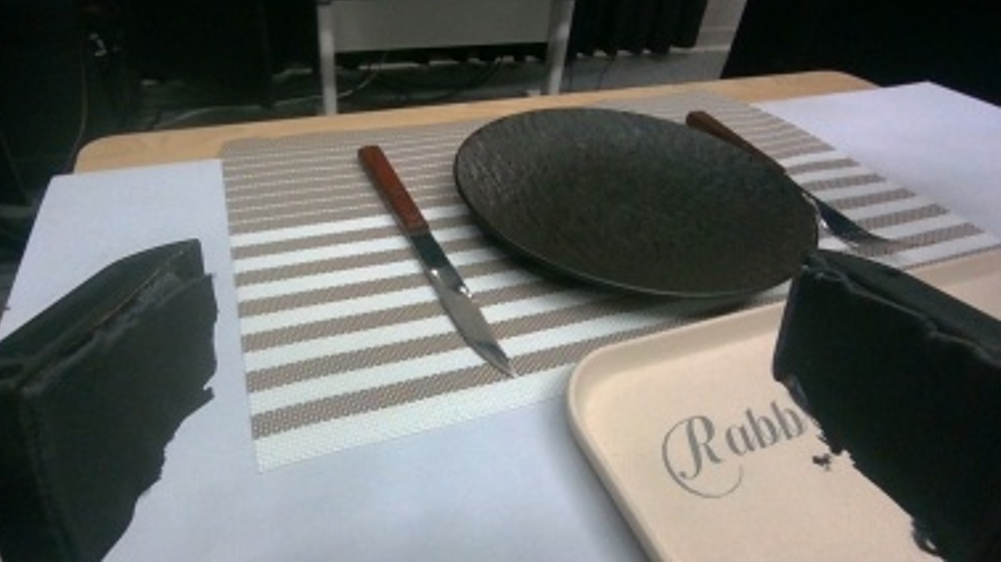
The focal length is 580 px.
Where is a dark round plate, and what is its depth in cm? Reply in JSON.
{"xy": [628, 200], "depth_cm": 35.6}
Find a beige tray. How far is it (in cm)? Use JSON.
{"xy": [769, 502], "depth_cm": 20.4}
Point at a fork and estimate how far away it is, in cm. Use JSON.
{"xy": [835, 221], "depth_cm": 36.3}
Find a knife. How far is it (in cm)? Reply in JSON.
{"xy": [446, 279], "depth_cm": 29.4}
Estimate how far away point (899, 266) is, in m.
0.327
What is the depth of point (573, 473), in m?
0.213
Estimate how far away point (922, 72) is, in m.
1.130
